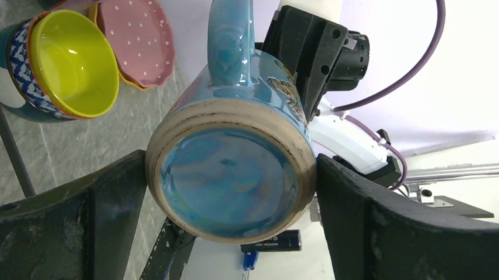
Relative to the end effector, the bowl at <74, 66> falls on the left.
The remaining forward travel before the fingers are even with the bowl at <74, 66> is 18.5 centimeters.
